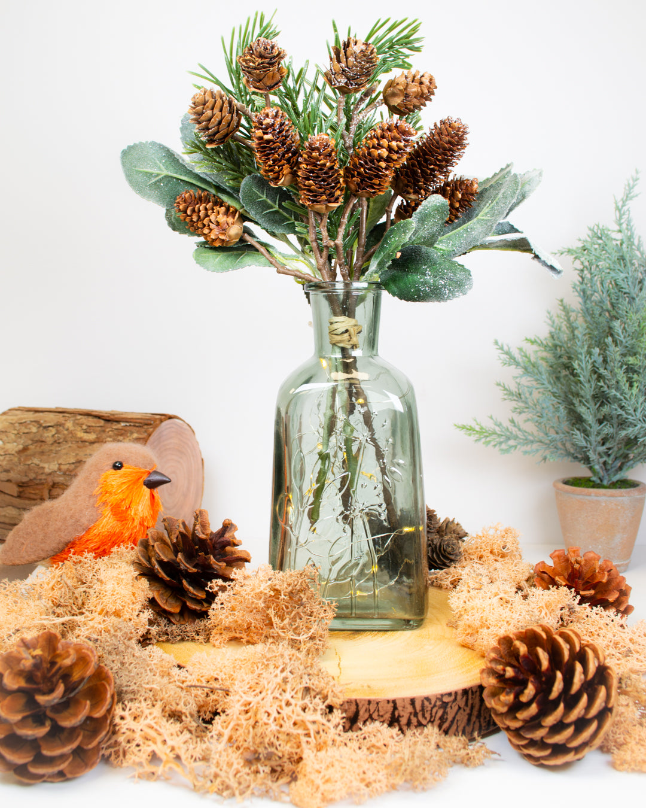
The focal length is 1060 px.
Quick one: is the natural pinecone @ (550, 693) under 95 millimeters wide? Write 1 for yes and 0 for no. 1
The green glass vase @ (352, 468) length? In mm, please. Reply in plain English. The estimated length of the green glass vase @ (352, 468) is 182 millimeters.
Planning a pinch grasp on the artificial eucalyptus leaf @ (159, 173): how wide is it? In mm, please. Reply in plain English. The artificial eucalyptus leaf @ (159, 173) is approximately 30 millimeters in width.
Which is further into the scene, the wooden log slice @ (398, 676) or the artificial eucalyptus leaf @ (159, 173)? Reply in plain English. In terms of distance to the camera, between the wooden log slice @ (398, 676) and the artificial eucalyptus leaf @ (159, 173) the larger belongs to the artificial eucalyptus leaf.
What is the true 3D distance from the green glass vase @ (352, 468) to the natural pinecone @ (550, 693)? In mm, please. Reply in plain English. The Euclidean distance from the green glass vase @ (352, 468) to the natural pinecone @ (550, 693) measures 154 millimeters.
Do you know how wide the green glass vase @ (352, 468) is? In mm, please. Reply in plain English. From the image, the width of the green glass vase @ (352, 468) is estimated at 77 millimeters.
